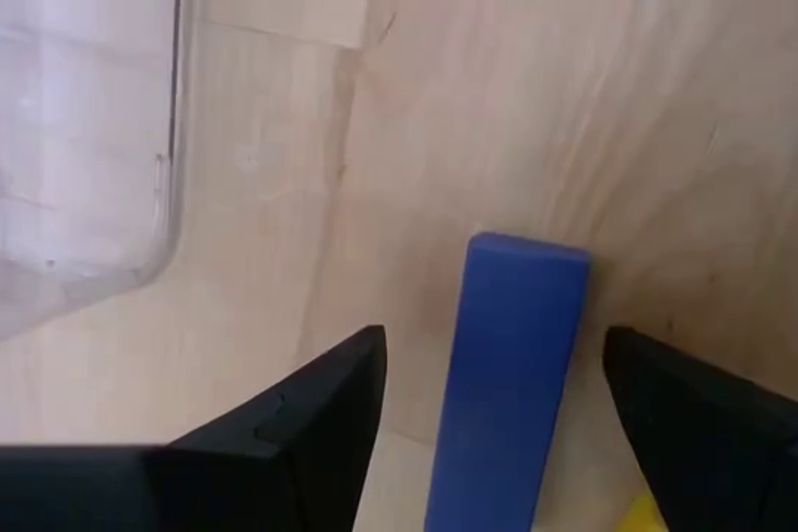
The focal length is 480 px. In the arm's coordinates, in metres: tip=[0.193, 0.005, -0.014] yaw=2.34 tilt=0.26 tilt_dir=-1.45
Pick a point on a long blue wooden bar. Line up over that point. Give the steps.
Long blue wooden bar: at (509, 376)
Going straight down, the gripper lands at: (494, 353)
Offset right in the picture ~ 0.006 m
Offset up in the picture ~ 0.000 m
Picture right, in the arm's axes = (cos(yaw), sin(yaw)) = (cos(2.34), sin(2.34)) = (-0.696, 0.718)
Picture up, in the arm's axes = (-sin(yaw), cos(yaw)) = (-0.718, -0.696)
Move = offset right * picture right + offset up * picture up = 0.006 * (-0.696, 0.718) + 0.000 * (-0.718, -0.696) = (-0.004, 0.004) m
New position = tip + move = (0.193, 0.005) + (-0.004, 0.004) = (0.189, 0.009) m
Distance to move = sqrt((-0.004)**2 + 0.004**2) = 0.006 m
Already lined up (within 0.02 m)? 0.006 < 0.02, so yes
